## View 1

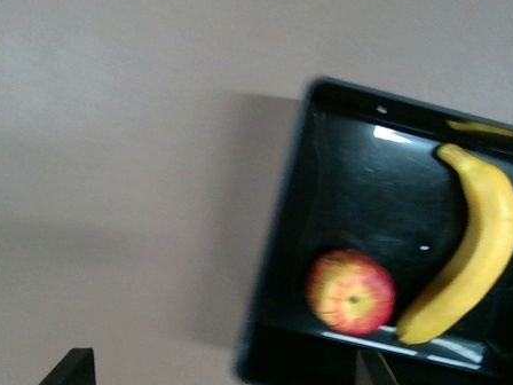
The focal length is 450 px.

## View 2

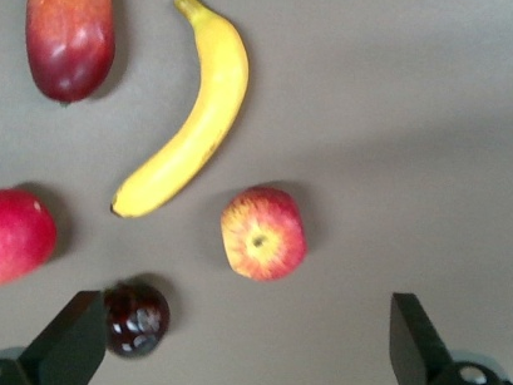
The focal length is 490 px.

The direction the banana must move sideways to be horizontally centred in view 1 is left.
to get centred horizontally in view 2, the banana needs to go right.
